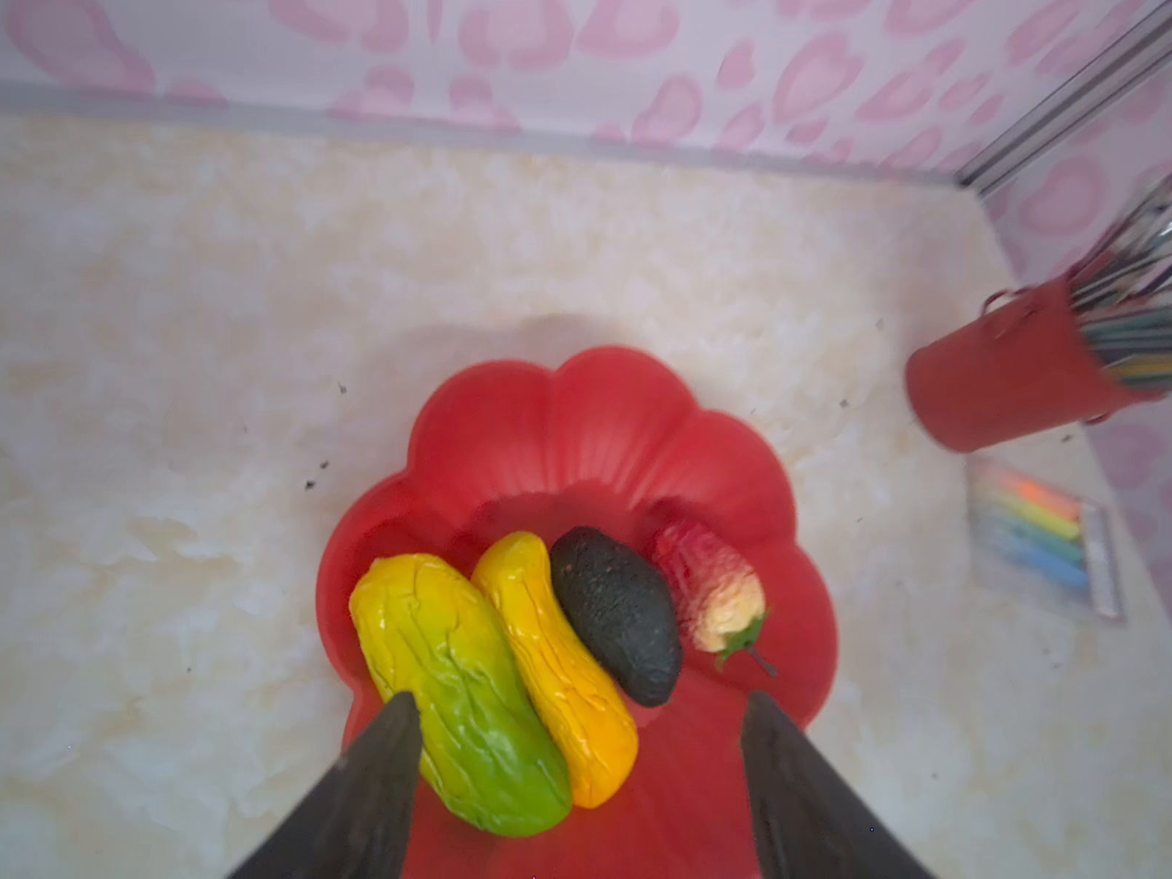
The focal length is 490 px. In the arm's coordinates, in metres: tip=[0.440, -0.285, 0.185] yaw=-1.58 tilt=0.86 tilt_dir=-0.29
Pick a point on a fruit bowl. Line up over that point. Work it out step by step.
Fruit bowl: at (588, 444)
Spot straight below the gripper: (486, 674)
Offset right in the picture ≈ 0.059 m
Offset up in the picture ≈ 0.111 m
Picture right, in the arm's axes = (cos(yaw), sin(yaw)) = (cos(-1.58), sin(-1.58)) = (-0.009, -1.000)
Picture up, in the arm's axes = (-sin(yaw), cos(yaw)) = (1.000, -0.009)
Move = offset right · picture right + offset up · picture up = 0.059 · (-0.009, -1.000) + 0.111 · (1.000, -0.009) = (0.110, -0.060) m
New position = tip + move = (0.440, -0.285) + (0.110, -0.060) = (0.550, -0.345) m
Distance to move = √(0.110² + (-0.060)²) = 0.125 m
Lined up before the move (within 0.02 m)? 0.125 ≥ 0.02, so no
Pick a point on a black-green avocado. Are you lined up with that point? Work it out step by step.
Black-green avocado: at (612, 590)
Spot straight below the gripper: (486, 674)
Offset right in the picture ≈ 0.062 m
Offset up in the picture ≈ 0.033 m
Picture right, in the arm's axes = (cos(yaw), sin(yaw)) = (cos(-1.58), sin(-1.58)) = (-0.009, -1.000)
Picture up, in the arm's axes = (-sin(yaw), cos(yaw)) = (1.000, -0.009)
Move = offset right · picture right + offset up · picture up = 0.062 · (-0.009, -1.000) + 0.033 · (1.000, -0.009) = (0.032, -0.062) m
New position = tip + move = (0.440, -0.285) + (0.032, -0.062) = (0.472, -0.347) m
Distance to move = √(0.032² + (-0.062)²) = 0.070 m
Lined up (within 0.02 m)? 0.070 ≥ 0.02, so no
